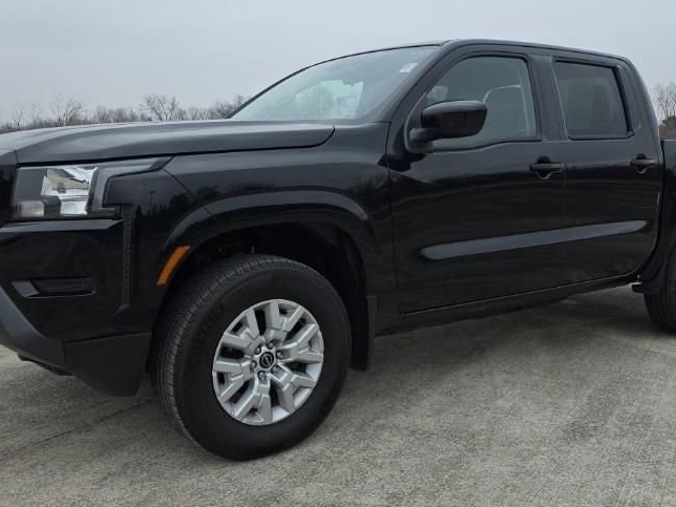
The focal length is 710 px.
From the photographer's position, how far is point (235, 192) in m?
2.86

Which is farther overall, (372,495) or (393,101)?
(393,101)

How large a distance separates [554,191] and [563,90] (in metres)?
0.67

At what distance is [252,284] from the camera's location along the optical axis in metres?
2.85

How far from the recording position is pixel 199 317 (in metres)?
2.77

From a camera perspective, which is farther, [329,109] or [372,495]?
[329,109]

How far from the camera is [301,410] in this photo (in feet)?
10.1

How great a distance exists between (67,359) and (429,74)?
2093mm

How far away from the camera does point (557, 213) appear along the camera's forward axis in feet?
12.9

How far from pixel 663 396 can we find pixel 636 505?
1.27m

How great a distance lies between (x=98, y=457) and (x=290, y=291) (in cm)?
109

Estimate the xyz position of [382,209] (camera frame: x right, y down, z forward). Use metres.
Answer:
(0.21, -0.20, 3.25)

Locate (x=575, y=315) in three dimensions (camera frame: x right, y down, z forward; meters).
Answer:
(1.86, 0.48, 5.49)

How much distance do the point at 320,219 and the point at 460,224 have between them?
81 centimetres

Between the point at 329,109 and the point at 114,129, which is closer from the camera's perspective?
the point at 114,129

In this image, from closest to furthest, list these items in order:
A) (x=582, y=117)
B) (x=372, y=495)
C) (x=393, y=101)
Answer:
(x=372, y=495)
(x=393, y=101)
(x=582, y=117)

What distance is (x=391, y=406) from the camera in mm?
3611

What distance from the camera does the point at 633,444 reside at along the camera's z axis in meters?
3.11

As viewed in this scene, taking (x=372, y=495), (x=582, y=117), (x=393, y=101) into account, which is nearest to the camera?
(x=372, y=495)

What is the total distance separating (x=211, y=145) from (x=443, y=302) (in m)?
1.42

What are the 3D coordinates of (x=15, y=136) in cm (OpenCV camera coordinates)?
(-133, -48, 303)

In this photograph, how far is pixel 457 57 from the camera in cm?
364

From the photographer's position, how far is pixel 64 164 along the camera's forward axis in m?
2.70
